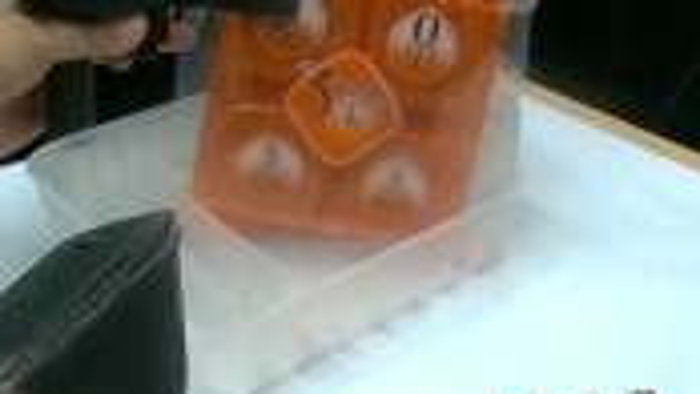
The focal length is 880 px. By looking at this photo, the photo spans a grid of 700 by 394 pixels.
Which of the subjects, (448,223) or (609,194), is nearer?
(448,223)

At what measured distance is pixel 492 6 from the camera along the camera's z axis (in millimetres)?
455

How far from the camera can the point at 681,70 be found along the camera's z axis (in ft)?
5.48

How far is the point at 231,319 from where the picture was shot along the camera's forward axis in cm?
44.7

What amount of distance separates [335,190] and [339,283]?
0.08m

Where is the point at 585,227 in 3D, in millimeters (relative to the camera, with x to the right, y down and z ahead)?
(147, 19, 532)

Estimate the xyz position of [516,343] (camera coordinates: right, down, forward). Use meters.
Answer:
(0.086, 0.075, 0.441)

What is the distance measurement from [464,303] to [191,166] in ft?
0.56

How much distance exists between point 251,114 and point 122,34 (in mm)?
77

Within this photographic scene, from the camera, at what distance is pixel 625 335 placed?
0.44 m

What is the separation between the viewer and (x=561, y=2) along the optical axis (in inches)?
67.02

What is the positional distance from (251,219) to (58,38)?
0.448ft

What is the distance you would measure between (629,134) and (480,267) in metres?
0.24

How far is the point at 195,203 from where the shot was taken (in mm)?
490

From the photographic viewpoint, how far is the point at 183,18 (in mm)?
474

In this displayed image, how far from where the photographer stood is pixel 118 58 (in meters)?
0.46

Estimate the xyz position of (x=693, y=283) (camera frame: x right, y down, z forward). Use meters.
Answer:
(0.195, 0.049, 0.477)

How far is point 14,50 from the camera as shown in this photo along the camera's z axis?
427mm

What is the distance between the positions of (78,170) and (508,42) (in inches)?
9.26

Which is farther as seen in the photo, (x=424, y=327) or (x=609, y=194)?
(x=609, y=194)
